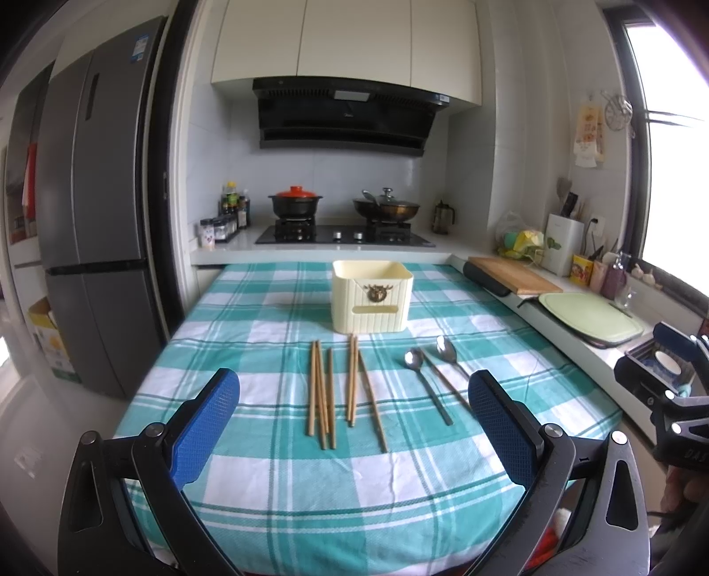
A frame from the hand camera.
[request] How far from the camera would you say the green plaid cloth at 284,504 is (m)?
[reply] approximately 0.225 m
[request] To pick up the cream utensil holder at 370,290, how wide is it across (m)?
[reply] approximately 0.162 m
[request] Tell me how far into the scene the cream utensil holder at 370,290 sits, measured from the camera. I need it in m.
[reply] approximately 0.539 m
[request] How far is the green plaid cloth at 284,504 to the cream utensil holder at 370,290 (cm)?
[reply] approximately 40.7 cm
